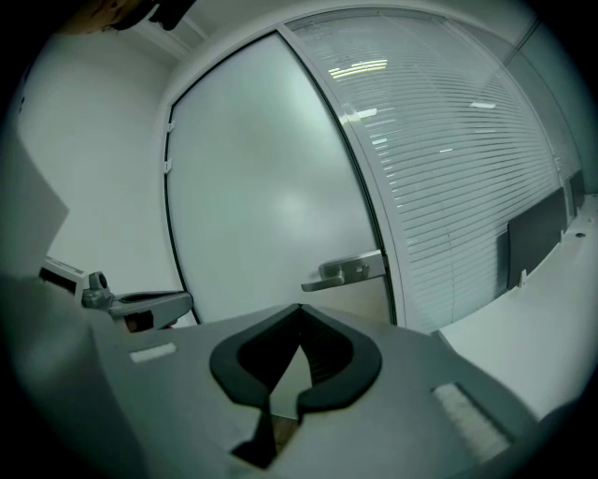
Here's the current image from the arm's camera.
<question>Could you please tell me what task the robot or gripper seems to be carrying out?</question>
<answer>Approaching a door handle</answer>
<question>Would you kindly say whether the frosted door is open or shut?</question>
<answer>The frosted door appears to be shut.</answer>
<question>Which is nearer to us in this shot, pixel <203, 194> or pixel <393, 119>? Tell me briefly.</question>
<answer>Going with pixel <393, 119>.</answer>
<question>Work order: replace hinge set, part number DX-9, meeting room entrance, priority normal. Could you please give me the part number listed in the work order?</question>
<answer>DX-9</answer>
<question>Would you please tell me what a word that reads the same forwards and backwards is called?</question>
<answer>A palindrome</answer>
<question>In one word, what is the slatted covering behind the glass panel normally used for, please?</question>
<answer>Privacy</answer>
